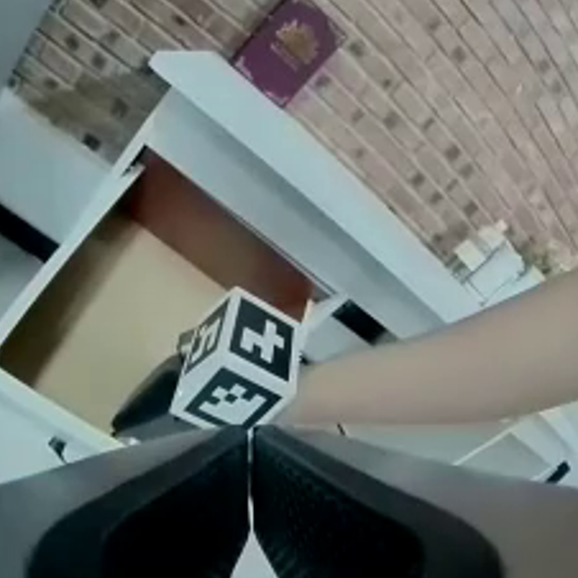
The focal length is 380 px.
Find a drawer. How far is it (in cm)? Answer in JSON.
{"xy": [157, 251], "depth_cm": 51.6}
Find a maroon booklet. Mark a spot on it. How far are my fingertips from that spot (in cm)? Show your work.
Where the fingertips would meet: pixel (269, 417), depth ≈ 11.0 cm
Maroon booklet: pixel (280, 57), depth ≈ 79.0 cm
Forward = object depth - fingertip depth = 79.0 - 11.0 = 68.0 cm
Right of the fingertips ≈ 7.2 cm
Down from the fingertips ≈ -45.1 cm
Total distance = √(forward² + right² + down²) = √(68.0² + 7.2² + (-45.1)²) = 81.9 cm
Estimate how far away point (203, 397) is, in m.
0.253
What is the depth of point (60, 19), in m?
0.773
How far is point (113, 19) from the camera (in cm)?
78.2
